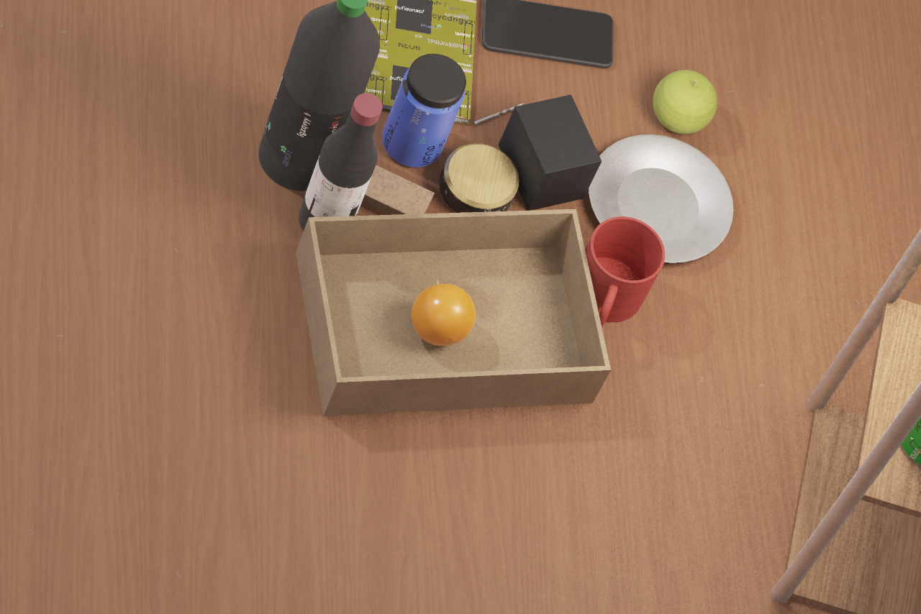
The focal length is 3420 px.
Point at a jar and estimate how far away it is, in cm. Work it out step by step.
Position in the image: (424, 110)
Edges: (395, 98), (453, 122)
Size in the image = √((453 - 395)² + (122 - 98)²) = 63 px
Physical size ≈ 6.8 cm
Distance from the camera = focal length × physical size / size in the image = 3420 × 6.8 / 63 = 369.1 cm
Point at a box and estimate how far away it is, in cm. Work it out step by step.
Position in the image: (395, 195)
Edges: (368, 185), (424, 212)
Size in the image = √((424 - 368)² + (212 - 185)²) = 62 px
Physical size ≈ 6.8 cm
Distance from the camera = focal length × physical size / size in the image = 3420 × 6.8 / 62 = 375.1 cm
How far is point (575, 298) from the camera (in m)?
3.729
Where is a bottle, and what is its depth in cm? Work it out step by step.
Position in the image: (344, 165)
Edges: (319, 155), (371, 174)
Size in the image = √((371 - 319)² + (174 - 155)²) = 55 px
Physical size ≈ 5.8 cm
Distance from the camera = focal length × physical size / size in the image = 3420 × 5.8 / 55 = 360.7 cm
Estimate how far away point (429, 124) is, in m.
3.720
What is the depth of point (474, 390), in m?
3.626
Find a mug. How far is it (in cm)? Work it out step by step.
Position in the image: (623, 266)
Edges: (617, 216), (638, 311)
Size in the image = √((638 - 617)² + (311 - 216)²) = 97 px
Physical size ≈ 10.7 cm
Distance from the camera = focal length × physical size / size in the image = 3420 × 10.7 / 97 = 377.3 cm
